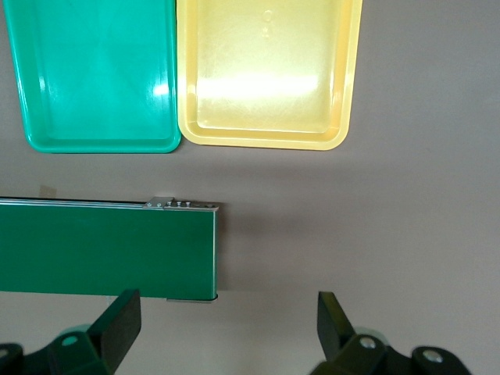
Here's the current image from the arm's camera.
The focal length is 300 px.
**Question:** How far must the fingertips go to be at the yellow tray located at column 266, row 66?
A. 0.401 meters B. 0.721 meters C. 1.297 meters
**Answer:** A. 0.401 meters

